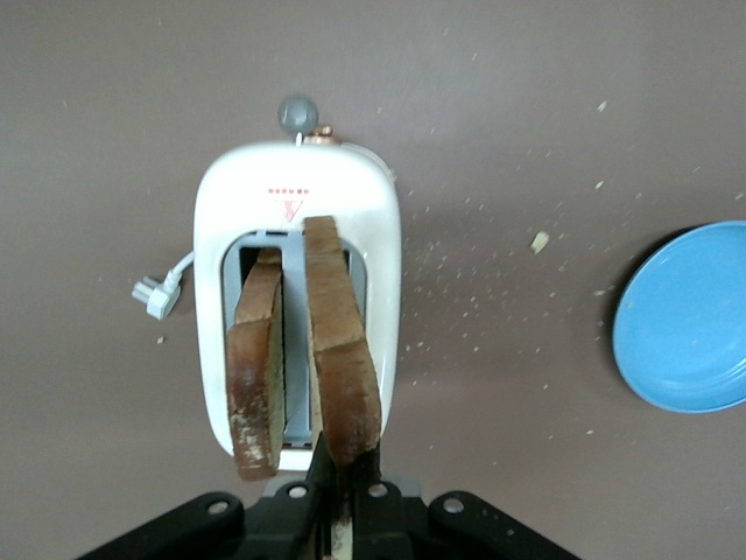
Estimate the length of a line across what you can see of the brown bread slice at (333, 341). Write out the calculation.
Real span ≈ 1.8 cm
Opposite edges: (310, 345), (365, 336)
Span in the image = sqrt((365 - 310)^2 + (345 - 336)^2) = 56 px
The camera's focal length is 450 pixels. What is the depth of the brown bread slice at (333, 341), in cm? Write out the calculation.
Distance from the camera = focal length * real span / span in the image = 450 * 1.8 / 56 = 14.5 cm
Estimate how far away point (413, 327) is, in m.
0.456
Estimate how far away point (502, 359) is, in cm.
46.7
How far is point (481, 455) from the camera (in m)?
0.498
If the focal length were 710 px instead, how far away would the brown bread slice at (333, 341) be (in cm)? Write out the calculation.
Distance from the camera = focal length * real span / span in the image = 710 * 1.8 / 56 = 22.8 cm
